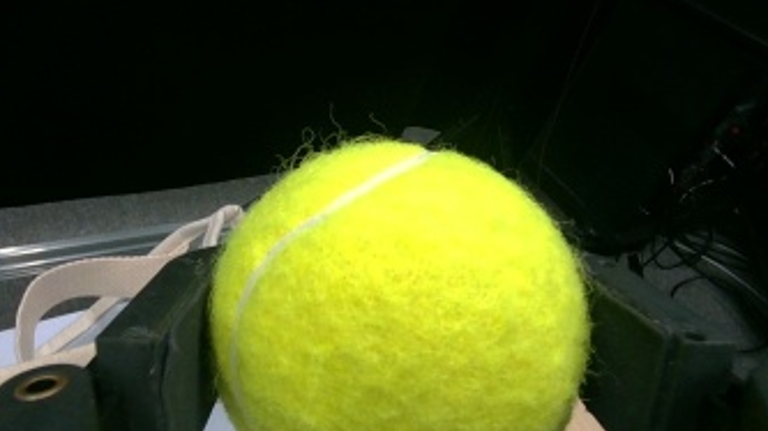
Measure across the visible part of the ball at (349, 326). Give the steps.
True span ≈ 5.9 cm
Edges: (211, 301), (583, 368)
Apparent span = sqrt((583 - 211)^2 + (368 - 301)^2) = 378 px
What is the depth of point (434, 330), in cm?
6.6
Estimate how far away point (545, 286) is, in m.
0.072
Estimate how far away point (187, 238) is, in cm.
26.5
